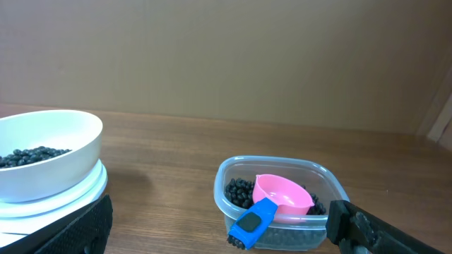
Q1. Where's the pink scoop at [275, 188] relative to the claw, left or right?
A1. The answer is right.

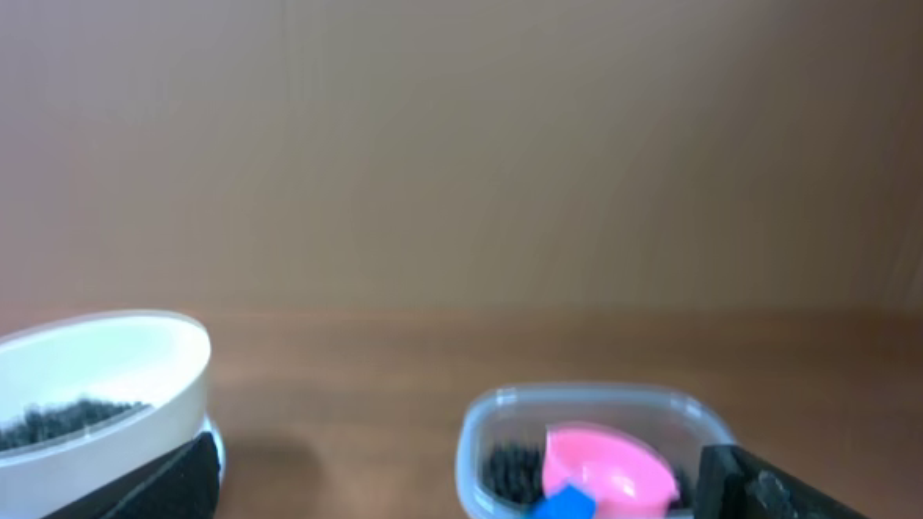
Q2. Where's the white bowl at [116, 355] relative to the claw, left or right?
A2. The answer is left.

